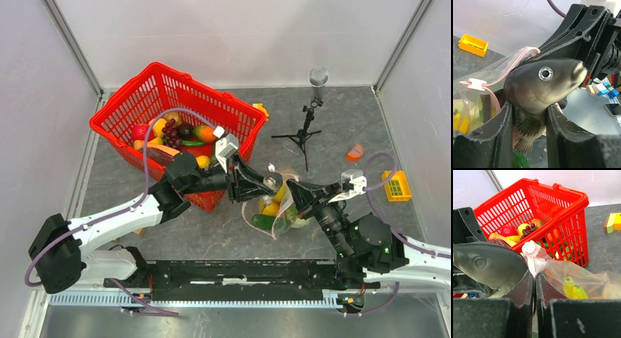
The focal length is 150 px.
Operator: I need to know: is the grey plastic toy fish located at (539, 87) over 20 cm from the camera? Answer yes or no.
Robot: no
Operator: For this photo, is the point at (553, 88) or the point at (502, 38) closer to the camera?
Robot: the point at (553, 88)
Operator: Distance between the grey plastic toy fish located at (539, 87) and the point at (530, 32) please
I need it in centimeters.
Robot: 58.1 cm
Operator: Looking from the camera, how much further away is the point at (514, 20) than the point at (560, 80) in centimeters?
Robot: 50.3 cm
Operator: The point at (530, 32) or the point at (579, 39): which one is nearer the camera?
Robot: the point at (579, 39)
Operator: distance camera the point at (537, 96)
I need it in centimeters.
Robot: 11.1 cm
